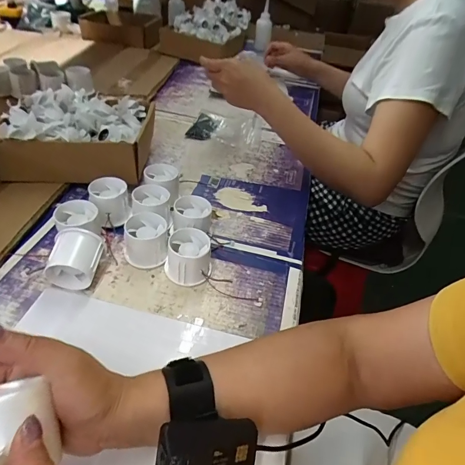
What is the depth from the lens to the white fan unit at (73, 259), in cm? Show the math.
Edges: (85, 229), (64, 288)
True span across the line of sight ~ 7.3 cm
Span in the image = sqrt((85 - 64)**2 + (288 - 229)**2) = 63 px
Focal length ~ 340 px
Distance from the camera = focal length * true span / span in the image = 340 * 7.3 / 63 = 39.4 cm
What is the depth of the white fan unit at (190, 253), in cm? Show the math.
Edges: (187, 227), (187, 286)
True span across the line of sight ~ 7.4 cm
Span in the image = 286 - 227 = 59 px
Distance from the camera = focal length * true span / span in the image = 340 * 7.4 / 59 = 42.6 cm
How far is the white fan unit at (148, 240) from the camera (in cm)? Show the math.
Edges: (145, 211), (145, 269)
True span across the line of sight ~ 7.4 cm
Span in the image = 269 - 211 = 58 px
Distance from the camera = focal length * true span / span in the image = 340 * 7.4 / 58 = 43.4 cm
